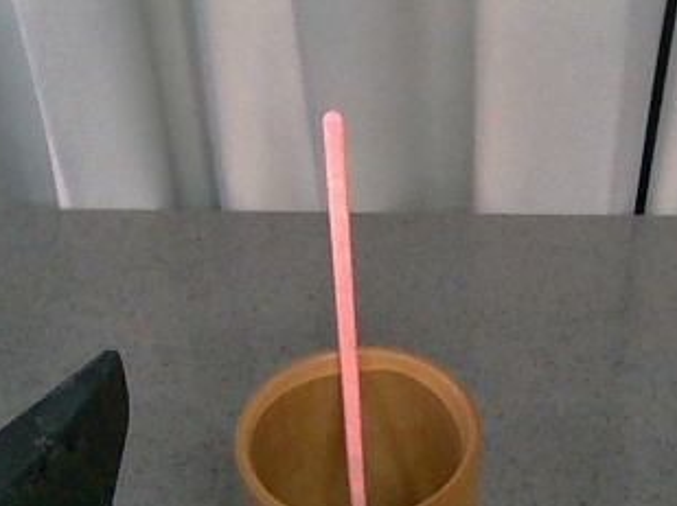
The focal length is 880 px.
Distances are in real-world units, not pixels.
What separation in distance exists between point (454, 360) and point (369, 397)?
0.629 feet

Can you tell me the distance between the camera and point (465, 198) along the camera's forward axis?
2.204 ft

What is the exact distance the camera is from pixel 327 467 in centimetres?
33.7

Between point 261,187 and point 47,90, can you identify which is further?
point 261,187

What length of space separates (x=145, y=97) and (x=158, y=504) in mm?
305

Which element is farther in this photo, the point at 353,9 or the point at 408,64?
the point at 408,64

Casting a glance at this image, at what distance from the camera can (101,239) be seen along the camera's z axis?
2.069 feet

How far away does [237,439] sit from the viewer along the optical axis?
0.291 metres

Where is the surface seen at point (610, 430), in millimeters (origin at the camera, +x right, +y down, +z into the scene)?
(143, 93, 457)

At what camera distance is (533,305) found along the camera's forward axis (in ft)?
1.792

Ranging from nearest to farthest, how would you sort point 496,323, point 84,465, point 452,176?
point 84,465 < point 496,323 < point 452,176

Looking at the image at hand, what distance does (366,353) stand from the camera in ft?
1.046

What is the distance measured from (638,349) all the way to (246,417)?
0.963 feet

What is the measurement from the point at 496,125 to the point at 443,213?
76 millimetres

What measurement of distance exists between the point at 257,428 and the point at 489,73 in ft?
1.173

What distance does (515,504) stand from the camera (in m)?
0.421

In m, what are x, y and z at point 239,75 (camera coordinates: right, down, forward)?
(-0.067, -0.122, 0.594)

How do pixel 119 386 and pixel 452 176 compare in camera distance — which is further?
pixel 452 176

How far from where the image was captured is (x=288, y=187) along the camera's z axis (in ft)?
2.109

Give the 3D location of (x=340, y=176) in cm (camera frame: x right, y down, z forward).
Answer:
(0.1, -2.7, 30.7)

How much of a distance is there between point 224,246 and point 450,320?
0.566 ft

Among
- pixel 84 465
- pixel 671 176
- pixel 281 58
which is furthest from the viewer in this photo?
pixel 671 176

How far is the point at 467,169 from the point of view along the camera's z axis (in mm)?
657
